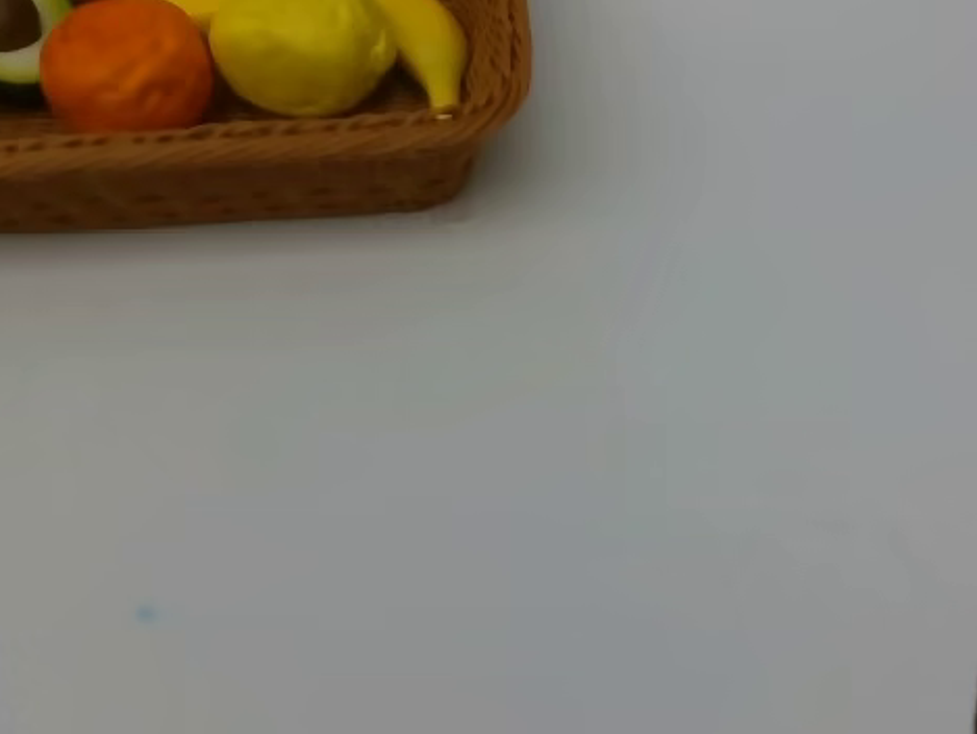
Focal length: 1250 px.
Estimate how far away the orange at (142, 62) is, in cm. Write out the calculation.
True size ≈ 7.3 cm
Edges: (40, 62), (211, 62)
Apparent size = 211 − 40 = 171 px
Distance = focal length × true size ÷ apparent size = 1250 × 7.3 ÷ 171 = 53.4 cm
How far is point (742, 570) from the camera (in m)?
0.421
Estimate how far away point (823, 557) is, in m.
0.421
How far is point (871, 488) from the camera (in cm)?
43.8
